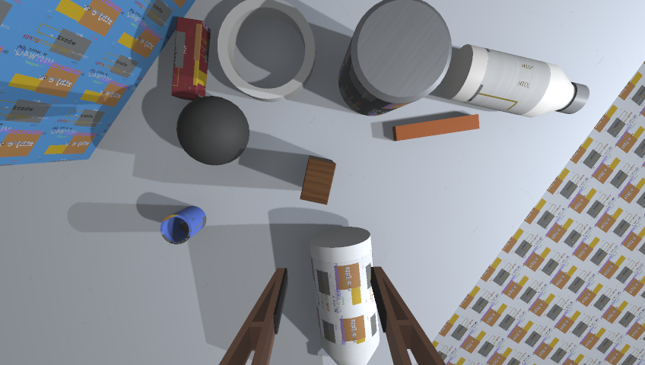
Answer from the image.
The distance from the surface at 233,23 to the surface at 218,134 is 0.11m.
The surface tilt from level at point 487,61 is 17°.
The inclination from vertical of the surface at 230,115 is 39°.
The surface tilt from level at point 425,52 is 0°.
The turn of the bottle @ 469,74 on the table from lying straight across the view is 12°.
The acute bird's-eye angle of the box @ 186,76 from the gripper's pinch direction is 81°.
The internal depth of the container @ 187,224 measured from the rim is 0.04m.
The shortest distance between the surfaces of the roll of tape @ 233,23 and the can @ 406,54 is 0.03m.
